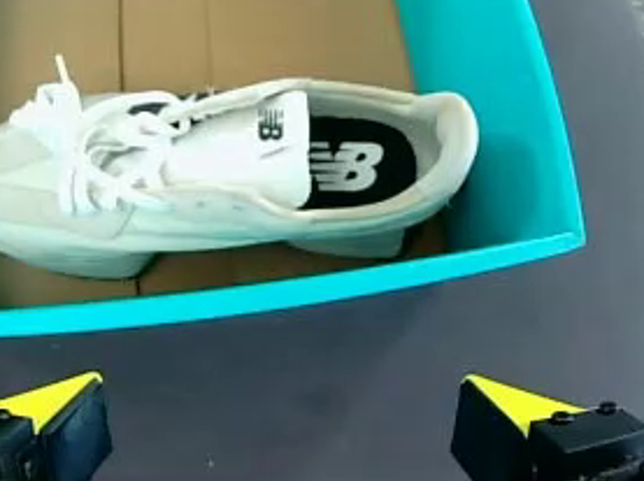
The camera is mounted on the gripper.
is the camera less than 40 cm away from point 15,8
yes
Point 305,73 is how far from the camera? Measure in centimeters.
32.7 cm or so.
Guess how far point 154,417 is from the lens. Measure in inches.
Around 11.5 in.
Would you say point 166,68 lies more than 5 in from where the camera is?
yes
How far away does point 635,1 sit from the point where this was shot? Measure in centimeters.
147.8 cm from the camera.
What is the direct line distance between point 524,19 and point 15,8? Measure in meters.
About 0.344 m apart.
